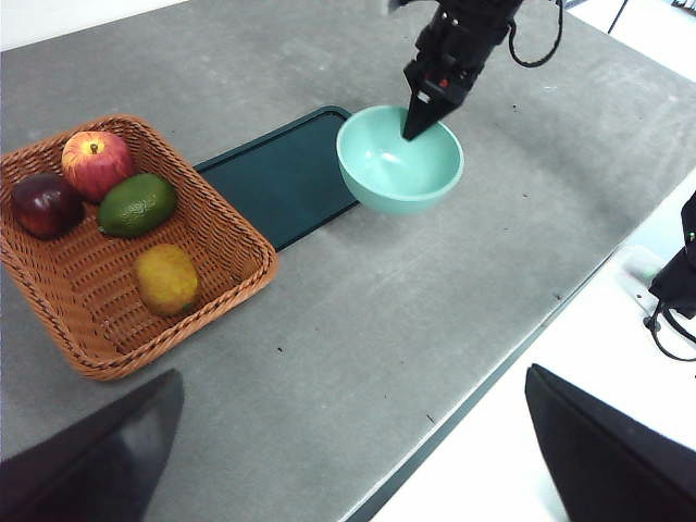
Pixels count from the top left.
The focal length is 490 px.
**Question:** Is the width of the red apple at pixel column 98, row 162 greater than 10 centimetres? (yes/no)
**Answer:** No.

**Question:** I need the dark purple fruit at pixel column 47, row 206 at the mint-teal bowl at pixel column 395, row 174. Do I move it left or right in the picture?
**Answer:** Right.

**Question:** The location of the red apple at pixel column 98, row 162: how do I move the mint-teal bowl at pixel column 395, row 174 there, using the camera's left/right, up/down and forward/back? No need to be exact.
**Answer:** Left by 31 centimetres / up by 0 centimetres / back by 5 centimetres.

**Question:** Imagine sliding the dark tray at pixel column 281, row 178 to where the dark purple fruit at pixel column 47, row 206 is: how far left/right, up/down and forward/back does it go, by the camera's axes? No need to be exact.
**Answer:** Left by 21 centimetres / down by 5 centimetres / back by 14 centimetres.

